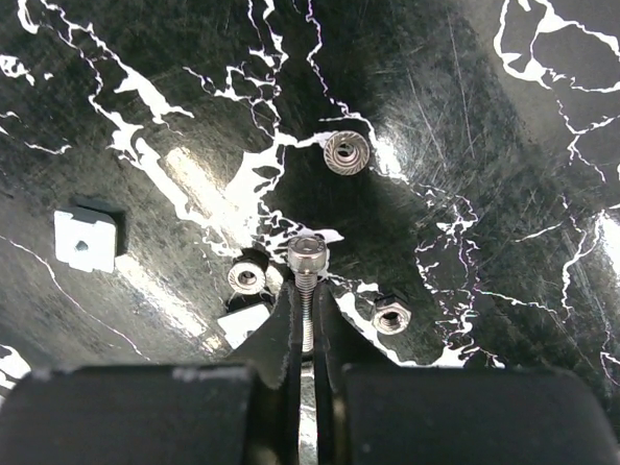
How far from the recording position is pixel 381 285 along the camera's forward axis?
5.93 inches

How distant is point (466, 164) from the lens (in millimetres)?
128

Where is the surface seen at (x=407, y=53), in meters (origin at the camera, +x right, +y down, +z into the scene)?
(0.027, -0.050, 0.113)

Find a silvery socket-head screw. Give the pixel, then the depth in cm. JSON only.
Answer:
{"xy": [307, 252], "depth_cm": 13.5}

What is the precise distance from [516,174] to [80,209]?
0.467ft

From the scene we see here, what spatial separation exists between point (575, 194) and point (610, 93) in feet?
0.104

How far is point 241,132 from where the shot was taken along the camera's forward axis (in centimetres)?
12.4

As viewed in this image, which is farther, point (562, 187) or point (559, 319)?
point (559, 319)

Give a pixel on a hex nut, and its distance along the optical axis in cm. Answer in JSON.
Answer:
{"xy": [390, 316], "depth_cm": 15.6}

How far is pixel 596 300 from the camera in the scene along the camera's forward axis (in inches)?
6.02

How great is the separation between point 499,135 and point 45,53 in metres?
0.133

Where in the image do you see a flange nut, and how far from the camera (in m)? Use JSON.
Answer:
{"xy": [344, 151], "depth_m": 0.127}

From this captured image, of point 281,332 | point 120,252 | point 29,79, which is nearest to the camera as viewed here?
point 281,332

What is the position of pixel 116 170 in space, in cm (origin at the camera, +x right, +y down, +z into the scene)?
(-6.2, -2.0, 13.0)

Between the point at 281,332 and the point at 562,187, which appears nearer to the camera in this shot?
the point at 281,332

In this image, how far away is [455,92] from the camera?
0.118 meters

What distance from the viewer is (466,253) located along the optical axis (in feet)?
0.471

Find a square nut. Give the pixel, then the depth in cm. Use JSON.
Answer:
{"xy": [82, 239], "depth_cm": 13.4}

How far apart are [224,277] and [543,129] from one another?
116mm

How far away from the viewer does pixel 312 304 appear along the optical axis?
0.124 m

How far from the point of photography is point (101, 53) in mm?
114
